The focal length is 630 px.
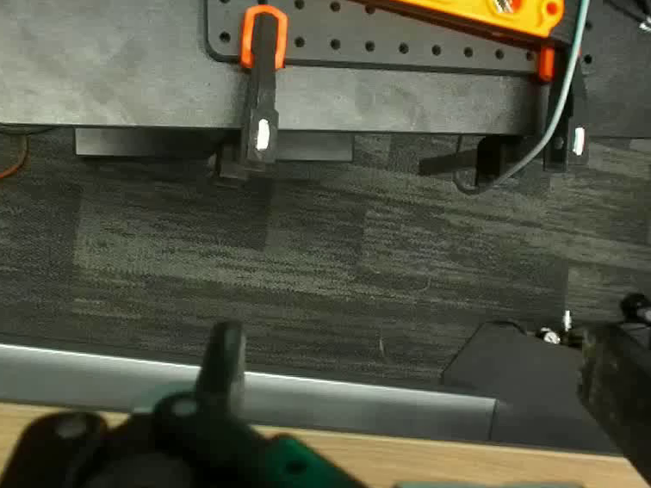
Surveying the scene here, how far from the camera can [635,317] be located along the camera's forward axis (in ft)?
5.959

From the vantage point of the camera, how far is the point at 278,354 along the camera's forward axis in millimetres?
1610

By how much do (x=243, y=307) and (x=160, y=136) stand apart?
0.467 m

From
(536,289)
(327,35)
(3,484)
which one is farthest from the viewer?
(536,289)

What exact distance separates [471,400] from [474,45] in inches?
39.97

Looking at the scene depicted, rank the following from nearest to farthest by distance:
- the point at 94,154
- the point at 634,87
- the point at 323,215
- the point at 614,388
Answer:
the point at 614,388 → the point at 634,87 → the point at 94,154 → the point at 323,215

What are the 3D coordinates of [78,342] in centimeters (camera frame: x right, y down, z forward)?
(-57.2, 22.8, 143.4)

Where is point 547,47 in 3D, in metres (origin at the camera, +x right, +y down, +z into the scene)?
(0.173, -0.154, 0.507)

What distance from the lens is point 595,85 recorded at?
1.765 ft

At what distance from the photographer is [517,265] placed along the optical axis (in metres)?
1.774

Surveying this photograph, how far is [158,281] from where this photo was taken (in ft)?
4.965

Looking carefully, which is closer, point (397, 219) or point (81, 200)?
point (81, 200)

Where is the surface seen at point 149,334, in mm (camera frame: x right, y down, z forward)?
(-429, 220, 1511)

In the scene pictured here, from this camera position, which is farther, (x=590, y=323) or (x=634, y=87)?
(x=590, y=323)

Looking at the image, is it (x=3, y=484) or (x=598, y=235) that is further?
(x=598, y=235)

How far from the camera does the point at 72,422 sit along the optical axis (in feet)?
0.341

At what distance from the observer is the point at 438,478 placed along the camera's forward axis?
429mm

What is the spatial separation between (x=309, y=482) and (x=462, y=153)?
23.59 inches

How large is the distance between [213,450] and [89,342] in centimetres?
148.8

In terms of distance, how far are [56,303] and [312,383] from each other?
0.633m

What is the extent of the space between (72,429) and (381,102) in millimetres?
421

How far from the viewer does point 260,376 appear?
4.253 ft

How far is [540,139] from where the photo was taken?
0.514m
